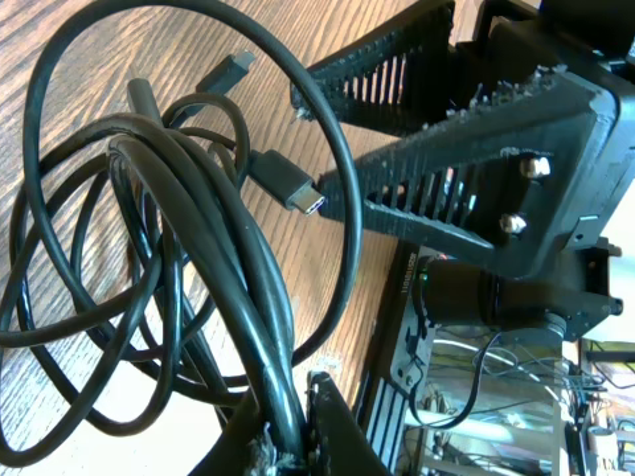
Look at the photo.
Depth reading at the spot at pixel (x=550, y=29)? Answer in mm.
160 mm
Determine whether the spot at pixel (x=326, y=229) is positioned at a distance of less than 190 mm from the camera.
No
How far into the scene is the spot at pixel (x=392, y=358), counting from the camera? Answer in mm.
364 mm
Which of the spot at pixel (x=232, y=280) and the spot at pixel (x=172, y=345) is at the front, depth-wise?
The spot at pixel (x=232, y=280)
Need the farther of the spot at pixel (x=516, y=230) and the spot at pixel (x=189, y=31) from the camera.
The spot at pixel (x=189, y=31)
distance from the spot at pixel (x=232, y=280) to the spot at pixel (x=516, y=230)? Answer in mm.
103 mm
